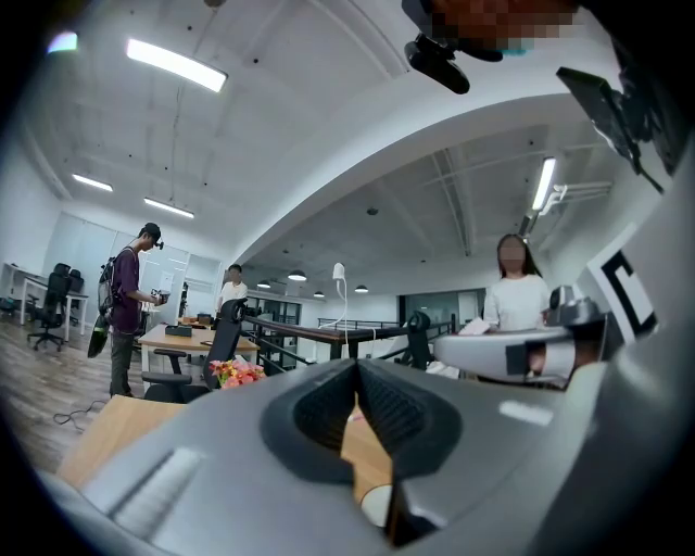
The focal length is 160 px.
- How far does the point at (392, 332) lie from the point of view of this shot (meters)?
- 1.35m from the camera.
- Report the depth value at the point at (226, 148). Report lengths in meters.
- Maybe 1.83m.
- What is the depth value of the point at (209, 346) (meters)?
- It's about 0.96m away.
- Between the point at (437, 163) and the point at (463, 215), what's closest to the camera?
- Pretty sure it's the point at (437, 163).
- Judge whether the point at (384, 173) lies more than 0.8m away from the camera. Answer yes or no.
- yes
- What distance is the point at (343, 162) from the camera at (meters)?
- Its depth is about 1.19m.
